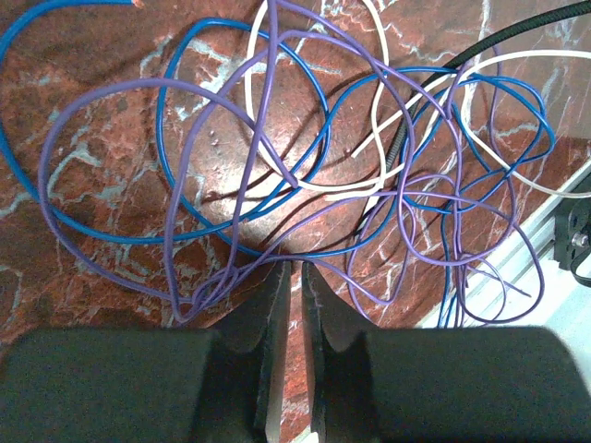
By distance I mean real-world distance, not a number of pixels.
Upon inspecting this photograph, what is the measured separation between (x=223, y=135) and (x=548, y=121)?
22.1 cm

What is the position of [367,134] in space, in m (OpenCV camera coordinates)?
(0.030, -0.038, 0.153)

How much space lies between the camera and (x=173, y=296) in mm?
117

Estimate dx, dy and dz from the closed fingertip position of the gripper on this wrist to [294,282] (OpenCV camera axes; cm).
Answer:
(0.5, 0.8, 0.6)

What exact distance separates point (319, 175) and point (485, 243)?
0.148m

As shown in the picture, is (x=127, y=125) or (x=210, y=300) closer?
(x=127, y=125)

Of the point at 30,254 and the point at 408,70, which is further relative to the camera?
the point at 408,70

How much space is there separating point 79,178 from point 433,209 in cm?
16.0

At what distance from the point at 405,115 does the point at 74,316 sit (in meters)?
0.138

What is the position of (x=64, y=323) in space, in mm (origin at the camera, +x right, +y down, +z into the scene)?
(-72, 31, 111)

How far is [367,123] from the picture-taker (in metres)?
0.151

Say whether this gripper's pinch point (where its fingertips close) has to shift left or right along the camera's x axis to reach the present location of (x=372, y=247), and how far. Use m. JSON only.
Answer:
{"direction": "right", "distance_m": 0.043}

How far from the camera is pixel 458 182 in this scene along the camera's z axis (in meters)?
0.193

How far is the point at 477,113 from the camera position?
18.9 cm

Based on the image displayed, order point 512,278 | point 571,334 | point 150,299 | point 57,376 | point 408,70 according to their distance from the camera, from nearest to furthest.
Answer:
point 57,376
point 150,299
point 408,70
point 512,278
point 571,334

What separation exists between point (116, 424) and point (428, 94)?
0.152m

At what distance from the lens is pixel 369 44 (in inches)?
5.52

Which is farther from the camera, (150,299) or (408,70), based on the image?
(408,70)

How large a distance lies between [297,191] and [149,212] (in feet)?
0.179

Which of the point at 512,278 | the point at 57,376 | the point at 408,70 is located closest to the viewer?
the point at 57,376

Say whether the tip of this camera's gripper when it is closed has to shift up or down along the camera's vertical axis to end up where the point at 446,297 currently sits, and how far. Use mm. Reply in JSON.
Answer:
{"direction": "down", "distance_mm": 29}

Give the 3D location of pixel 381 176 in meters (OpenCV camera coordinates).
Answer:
(0.038, -0.020, 0.160)

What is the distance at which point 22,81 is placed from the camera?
8.9 centimetres

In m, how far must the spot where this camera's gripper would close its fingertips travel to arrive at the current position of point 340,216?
0.034

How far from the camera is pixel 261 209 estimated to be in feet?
0.445

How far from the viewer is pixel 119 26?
0.096m

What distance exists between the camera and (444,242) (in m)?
0.205
